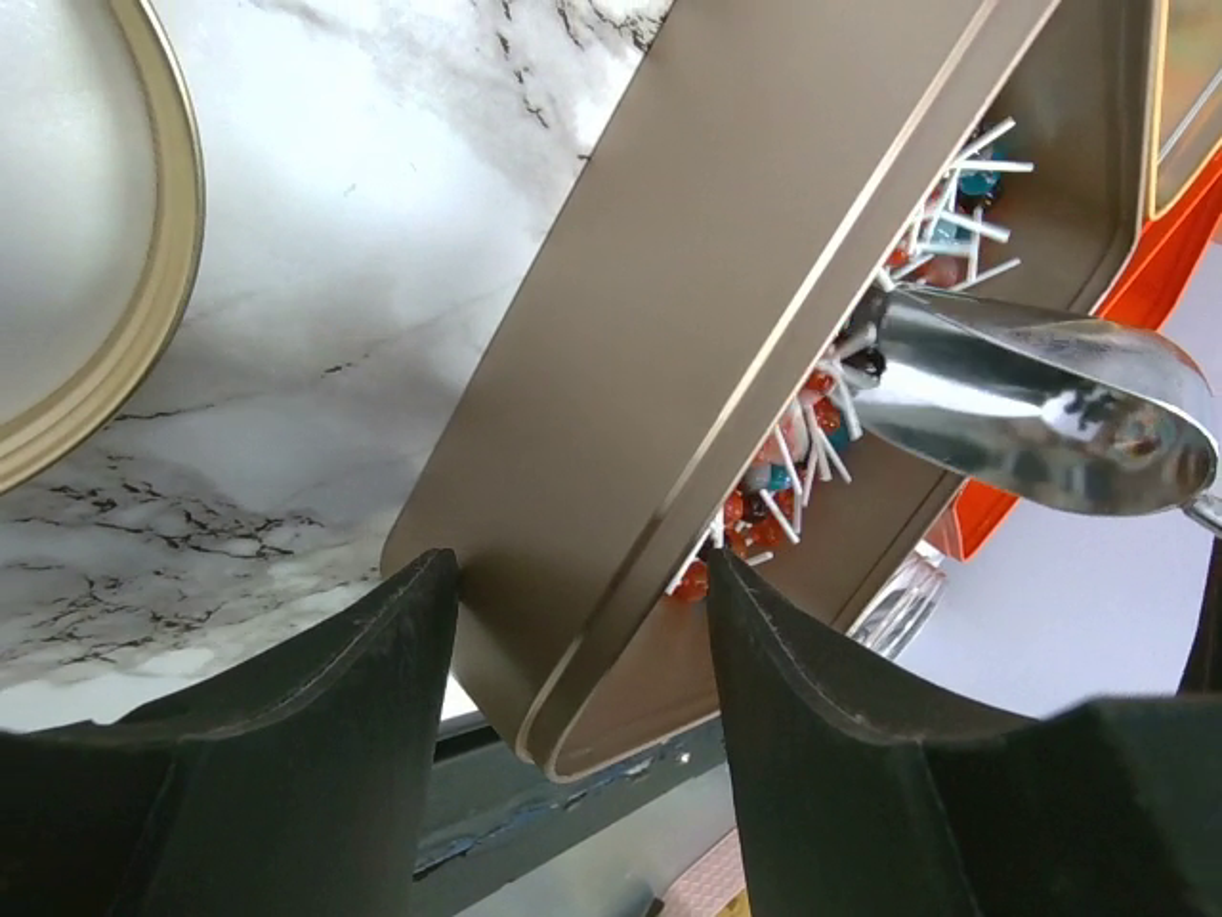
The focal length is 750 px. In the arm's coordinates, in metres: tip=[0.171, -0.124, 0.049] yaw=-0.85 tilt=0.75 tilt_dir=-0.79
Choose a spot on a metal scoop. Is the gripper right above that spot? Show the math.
Metal scoop: at (1072, 411)
Where the gripper would land: (470, 457)
Gap right in the picture ≈ 0.107 m
Gap up in the picture ≈ 0.005 m
Picture right, in the arm's axes = (cos(yaw), sin(yaw)) = (cos(-0.85), sin(-0.85)) = (0.660, -0.751)
Picture up, in the arm's axes = (-sin(yaw), cos(yaw)) = (0.751, 0.660)
Move = gap right × picture right + gap up × picture up = 0.107 × (0.660, -0.751) + 0.005 × (0.751, 0.660) = (0.074, -0.077) m
New position = tip + move = (0.171, -0.124) + (0.074, -0.077) = (0.245, -0.201) m
Length of the move = √(0.074² + (-0.077)²) = 0.107 m
Lined up (within 0.02 m)? 0.107 ≥ 0.02, so no
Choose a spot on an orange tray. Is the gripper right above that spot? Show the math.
Orange tray: at (1148, 291)
Where the gripper would land: (470, 457)
Gap right in the picture ≈ 0.405 m
Gap up in the picture ≈ -0.121 m (measured parallel to the ground, though from here the point appears above the landing spot)
Picture right, in the arm's axes = (cos(yaw), sin(yaw)) = (cos(-0.85), sin(-0.85)) = (0.660, -0.751)
Picture up, in the arm's axes = (-sin(yaw), cos(yaw)) = (0.751, 0.660)
Move = gap right × picture right + gap up × picture up = 0.405 × (0.660, -0.751) + (-0.121) × (0.751, 0.660) = (0.176, -0.384) m
New position = tip + move = (0.171, -0.124) + (0.176, -0.384) = (0.347, -0.508) m
Length of the move = √(0.176² + (-0.384)²) = 0.422 m
Lined up (within 0.02 m)? 0.422 ≥ 0.02, so no
